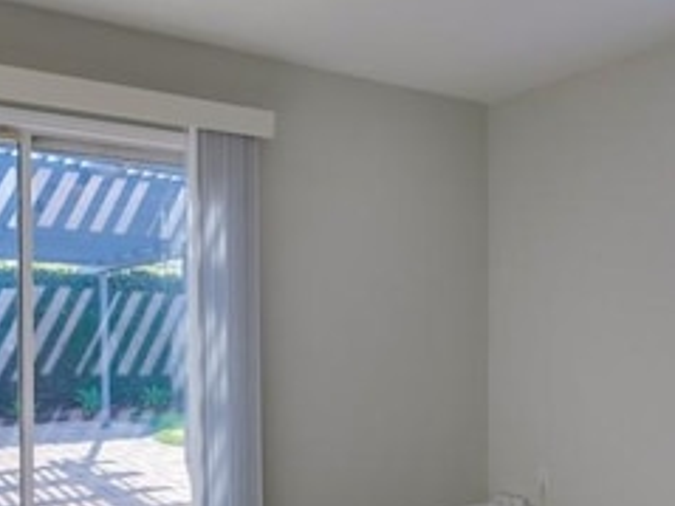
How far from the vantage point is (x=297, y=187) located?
3.96m

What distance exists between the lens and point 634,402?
3.67 metres

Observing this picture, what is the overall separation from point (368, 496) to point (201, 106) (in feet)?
7.04

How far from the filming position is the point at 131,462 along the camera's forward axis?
3.57 m

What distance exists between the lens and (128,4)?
3307 millimetres

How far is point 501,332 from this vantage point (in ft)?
14.7

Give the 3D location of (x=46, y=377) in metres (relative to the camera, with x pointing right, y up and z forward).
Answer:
(-1.22, -0.54, 3.29)

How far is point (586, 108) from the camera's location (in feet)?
13.3

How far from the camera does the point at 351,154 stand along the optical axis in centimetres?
415

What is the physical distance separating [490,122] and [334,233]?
4.26ft

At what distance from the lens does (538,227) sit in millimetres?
4283

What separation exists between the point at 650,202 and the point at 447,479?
1881 mm

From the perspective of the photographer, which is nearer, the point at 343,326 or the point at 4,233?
the point at 4,233

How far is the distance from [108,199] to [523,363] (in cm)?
239

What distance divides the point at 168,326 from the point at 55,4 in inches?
56.3

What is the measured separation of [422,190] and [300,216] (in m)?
0.81

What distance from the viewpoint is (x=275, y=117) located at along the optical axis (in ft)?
12.8

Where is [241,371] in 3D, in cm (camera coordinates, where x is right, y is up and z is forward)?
(-44, -57, 359)

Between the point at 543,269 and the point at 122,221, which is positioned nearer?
the point at 122,221

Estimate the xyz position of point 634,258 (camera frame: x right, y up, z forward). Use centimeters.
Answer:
(146, -4, 373)
